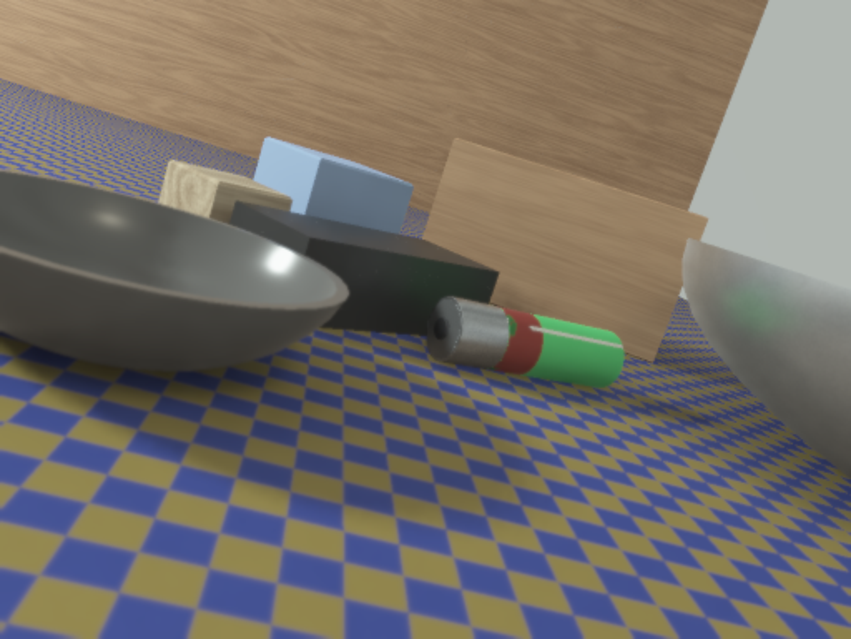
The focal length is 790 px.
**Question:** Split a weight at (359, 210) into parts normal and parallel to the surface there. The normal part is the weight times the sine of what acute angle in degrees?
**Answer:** 0°

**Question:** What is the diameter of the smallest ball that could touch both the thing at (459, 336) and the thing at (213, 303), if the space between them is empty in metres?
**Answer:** 0.053 m

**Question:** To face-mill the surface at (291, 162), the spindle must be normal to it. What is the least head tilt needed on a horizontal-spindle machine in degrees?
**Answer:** 0°

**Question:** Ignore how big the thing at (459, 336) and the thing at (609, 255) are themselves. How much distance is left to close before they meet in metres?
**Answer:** 0.091 m

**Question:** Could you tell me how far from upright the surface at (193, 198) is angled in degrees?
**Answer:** 0°

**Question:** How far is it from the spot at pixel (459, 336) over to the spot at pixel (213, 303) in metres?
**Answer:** 0.113 m

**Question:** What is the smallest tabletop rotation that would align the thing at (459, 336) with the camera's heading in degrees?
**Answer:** 58°

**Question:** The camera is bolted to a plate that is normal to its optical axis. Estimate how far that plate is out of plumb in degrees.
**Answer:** 11°

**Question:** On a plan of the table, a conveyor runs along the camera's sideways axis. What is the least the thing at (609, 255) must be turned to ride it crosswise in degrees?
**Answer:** 75°

